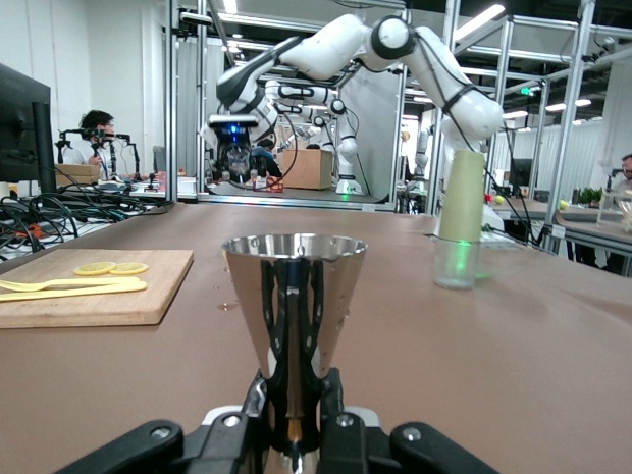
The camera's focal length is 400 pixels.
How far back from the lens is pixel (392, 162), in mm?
2496
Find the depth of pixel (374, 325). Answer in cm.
49.6
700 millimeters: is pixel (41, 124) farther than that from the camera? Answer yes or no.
Yes
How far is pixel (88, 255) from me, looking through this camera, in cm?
69.0
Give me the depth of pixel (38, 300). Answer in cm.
46.9
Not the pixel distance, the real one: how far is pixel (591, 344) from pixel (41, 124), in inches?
55.8
